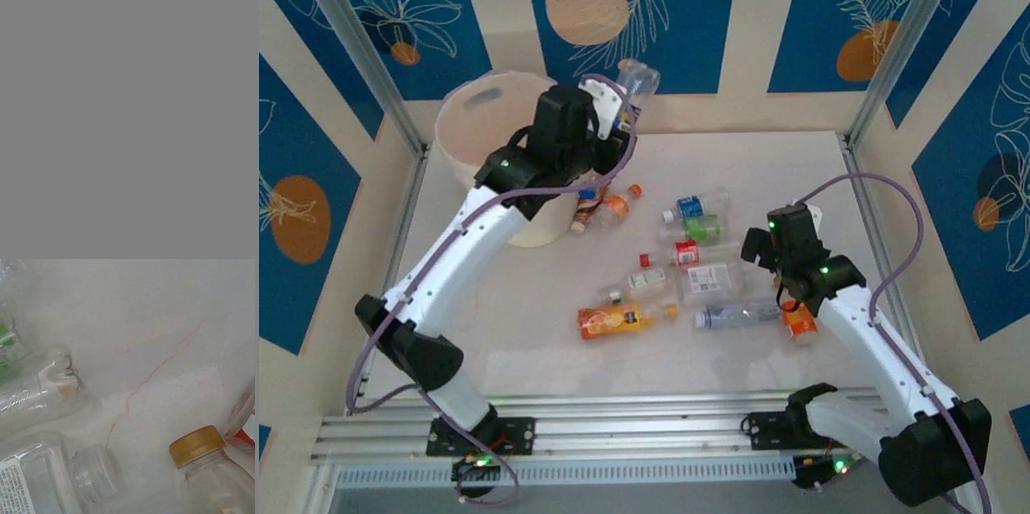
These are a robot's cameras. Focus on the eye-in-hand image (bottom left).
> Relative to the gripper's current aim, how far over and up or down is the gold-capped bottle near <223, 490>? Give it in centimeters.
6.7 centimeters to the right and 9.8 centimeters down
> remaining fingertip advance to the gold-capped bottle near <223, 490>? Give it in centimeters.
8.3 centimeters
